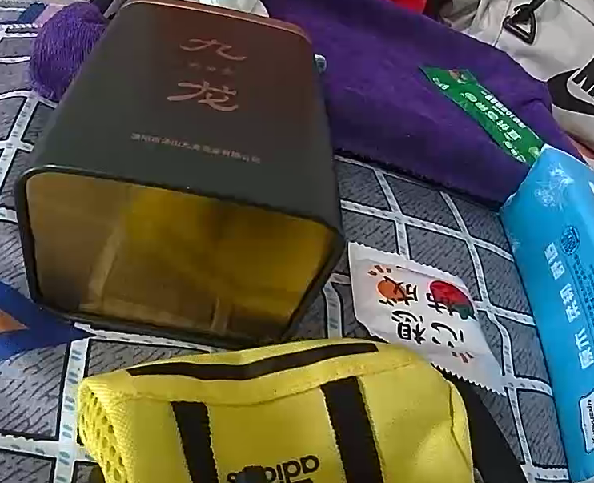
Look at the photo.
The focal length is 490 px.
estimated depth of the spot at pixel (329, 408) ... 12 centimetres.
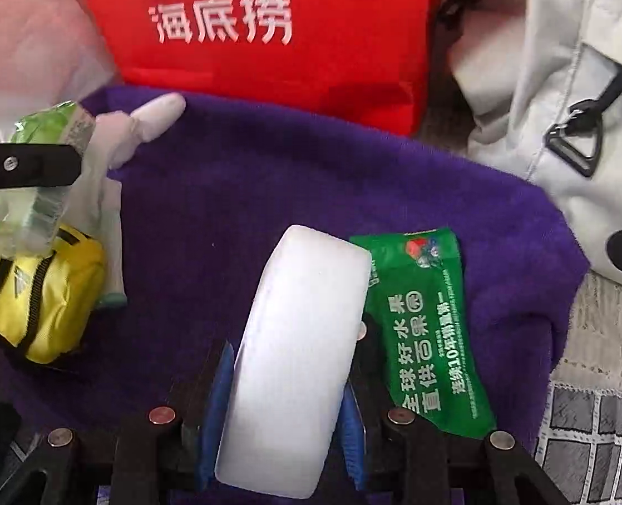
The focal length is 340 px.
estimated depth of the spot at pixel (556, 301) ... 12 centimetres.
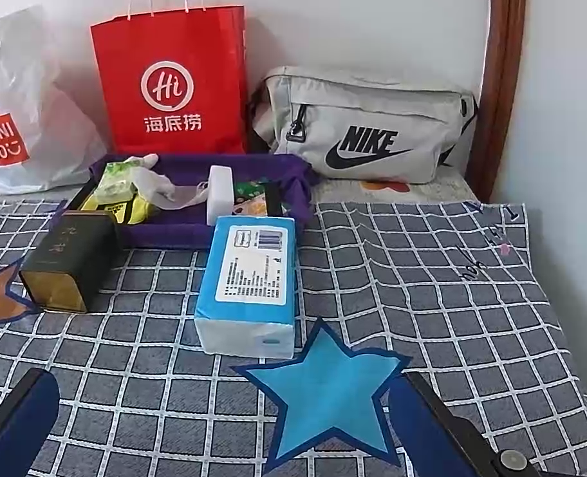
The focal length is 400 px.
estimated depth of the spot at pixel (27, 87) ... 47 centimetres.
